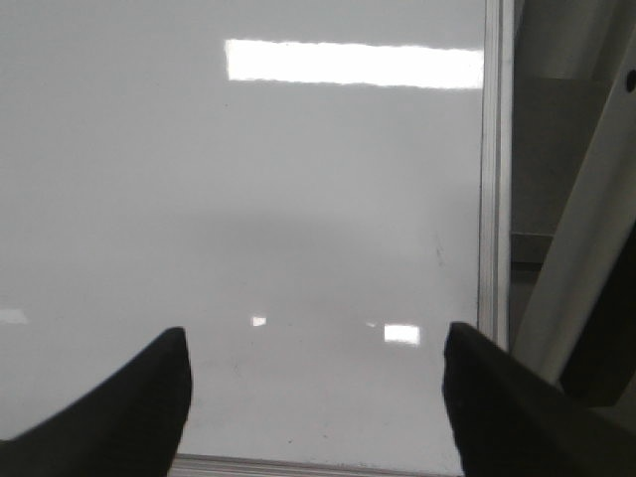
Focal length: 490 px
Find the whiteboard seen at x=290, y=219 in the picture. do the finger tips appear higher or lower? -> lower
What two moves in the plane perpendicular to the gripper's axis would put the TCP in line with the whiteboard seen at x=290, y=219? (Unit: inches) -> 0.7 in left / 1.5 in down
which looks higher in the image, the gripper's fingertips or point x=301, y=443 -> the gripper's fingertips
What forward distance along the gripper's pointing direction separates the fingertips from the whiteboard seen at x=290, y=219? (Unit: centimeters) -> 20.7 cm
